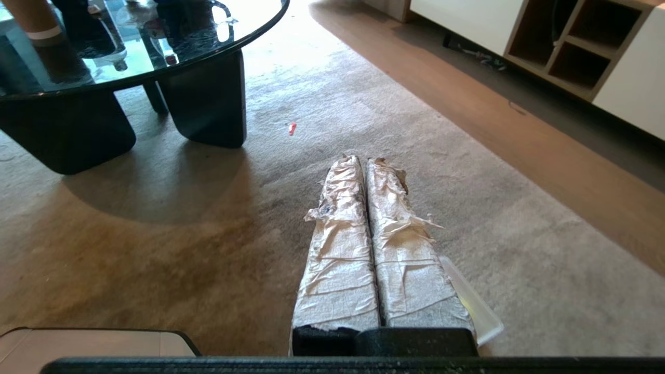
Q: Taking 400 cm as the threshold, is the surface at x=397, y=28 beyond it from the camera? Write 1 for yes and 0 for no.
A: 0
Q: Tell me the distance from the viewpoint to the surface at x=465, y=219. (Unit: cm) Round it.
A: 91 cm, roughly.
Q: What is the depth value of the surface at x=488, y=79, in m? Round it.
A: Somewhere near 1.42 m.
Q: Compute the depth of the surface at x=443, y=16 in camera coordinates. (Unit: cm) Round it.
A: I'd estimate 150 cm.
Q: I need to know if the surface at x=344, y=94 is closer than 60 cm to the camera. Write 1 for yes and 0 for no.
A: 0
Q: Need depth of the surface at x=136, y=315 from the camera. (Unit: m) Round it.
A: 0.72 m, roughly.
